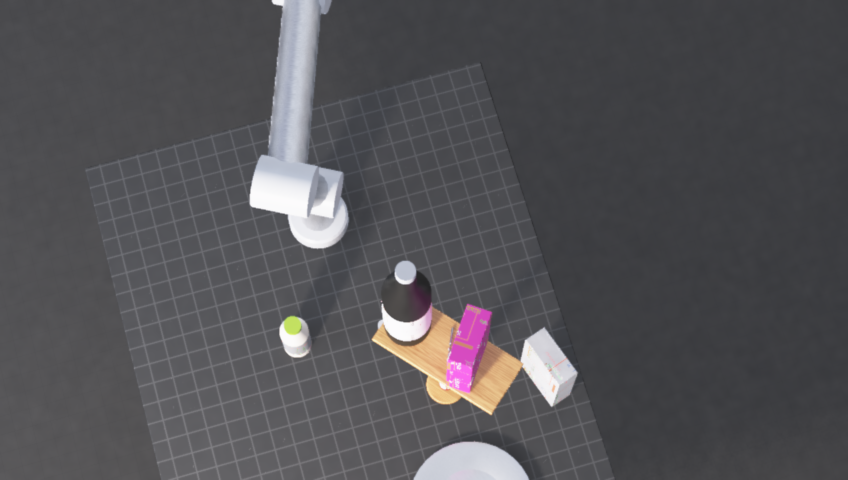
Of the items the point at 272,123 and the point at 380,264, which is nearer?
the point at 272,123

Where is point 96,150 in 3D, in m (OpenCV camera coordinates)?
(-0.742, -0.203, 3.939)

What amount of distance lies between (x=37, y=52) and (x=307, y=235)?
1.252m

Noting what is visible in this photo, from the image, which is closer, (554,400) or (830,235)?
(554,400)

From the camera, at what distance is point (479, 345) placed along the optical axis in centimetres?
259.3

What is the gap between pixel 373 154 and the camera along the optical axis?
3.136 meters

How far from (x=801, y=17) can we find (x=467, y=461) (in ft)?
5.283

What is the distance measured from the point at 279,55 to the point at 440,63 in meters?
1.324

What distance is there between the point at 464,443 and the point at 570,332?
896 millimetres

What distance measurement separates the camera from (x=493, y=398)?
2749mm

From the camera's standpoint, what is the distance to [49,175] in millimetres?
3921

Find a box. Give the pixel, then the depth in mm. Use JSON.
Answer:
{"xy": [548, 367], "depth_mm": 2845}

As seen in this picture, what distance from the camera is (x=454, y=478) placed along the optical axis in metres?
2.957

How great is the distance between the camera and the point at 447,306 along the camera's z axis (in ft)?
10.012

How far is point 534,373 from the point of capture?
2.960 m

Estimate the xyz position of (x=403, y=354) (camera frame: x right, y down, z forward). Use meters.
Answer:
(-0.033, 0.183, 2.771)

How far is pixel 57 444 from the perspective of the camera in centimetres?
373.8

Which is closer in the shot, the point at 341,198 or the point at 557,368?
the point at 557,368
